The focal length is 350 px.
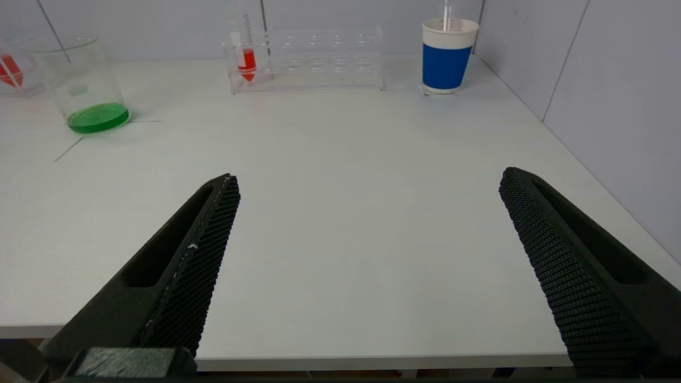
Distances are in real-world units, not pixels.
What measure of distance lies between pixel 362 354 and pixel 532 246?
146mm

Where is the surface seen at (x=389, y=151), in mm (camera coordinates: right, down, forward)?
(53, -51, 398)

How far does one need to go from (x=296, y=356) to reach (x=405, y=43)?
2.015 feet

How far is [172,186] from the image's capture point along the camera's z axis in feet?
1.162

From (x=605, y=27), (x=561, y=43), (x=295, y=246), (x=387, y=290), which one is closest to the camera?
(x=387, y=290)

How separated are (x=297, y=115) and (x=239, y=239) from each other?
0.234m

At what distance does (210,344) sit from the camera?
22.0 cm

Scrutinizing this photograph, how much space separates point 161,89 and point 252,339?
48.6 centimetres

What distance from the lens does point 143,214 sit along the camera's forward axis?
0.321 metres

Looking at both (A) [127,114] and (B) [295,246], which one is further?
(A) [127,114]

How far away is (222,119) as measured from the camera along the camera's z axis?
47.0 centimetres

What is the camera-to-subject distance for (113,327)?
6.5cm

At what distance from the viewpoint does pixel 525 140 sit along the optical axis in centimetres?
41.1

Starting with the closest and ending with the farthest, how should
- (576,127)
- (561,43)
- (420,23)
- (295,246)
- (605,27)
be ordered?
(295,246) < (605,27) < (576,127) < (561,43) < (420,23)

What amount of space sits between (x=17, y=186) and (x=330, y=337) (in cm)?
37.4

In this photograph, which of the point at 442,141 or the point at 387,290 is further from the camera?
the point at 442,141

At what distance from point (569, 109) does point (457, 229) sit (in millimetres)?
221

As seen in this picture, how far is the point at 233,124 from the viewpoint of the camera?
458 millimetres

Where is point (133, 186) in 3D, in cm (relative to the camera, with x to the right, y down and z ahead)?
(-21.7, -0.9, 35.6)

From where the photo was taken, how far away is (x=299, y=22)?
2.095 ft

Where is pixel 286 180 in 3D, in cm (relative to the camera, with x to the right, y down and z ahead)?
(-5.8, -1.6, 35.8)

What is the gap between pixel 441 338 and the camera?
22.1 cm
